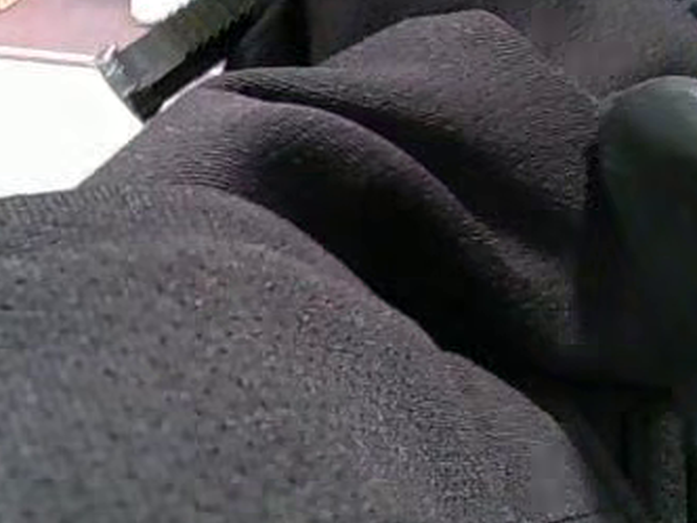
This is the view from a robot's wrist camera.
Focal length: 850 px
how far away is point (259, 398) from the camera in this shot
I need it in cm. 6.3 cm
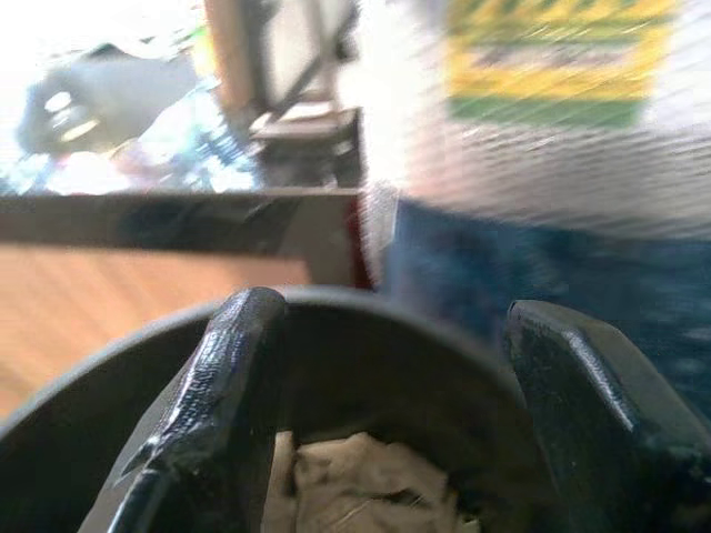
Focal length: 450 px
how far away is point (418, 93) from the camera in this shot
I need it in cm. 21.6 cm
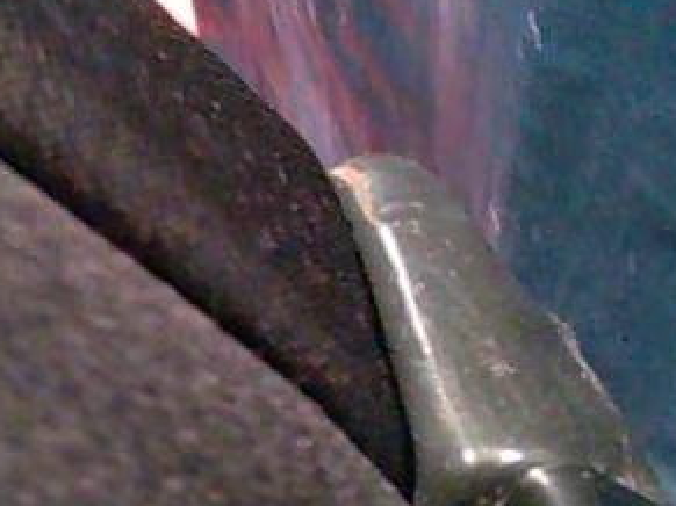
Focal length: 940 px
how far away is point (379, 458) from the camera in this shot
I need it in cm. 6.7 cm
